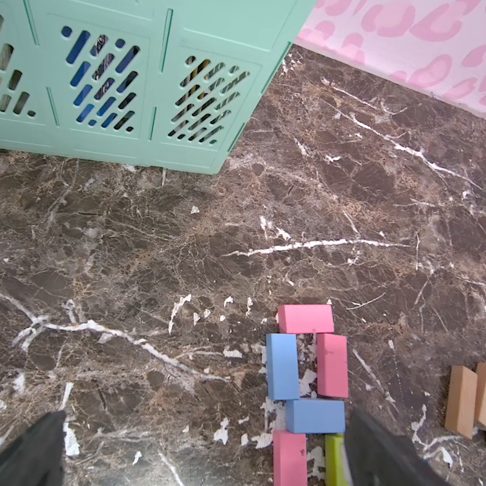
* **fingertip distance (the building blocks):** 24.3 cm
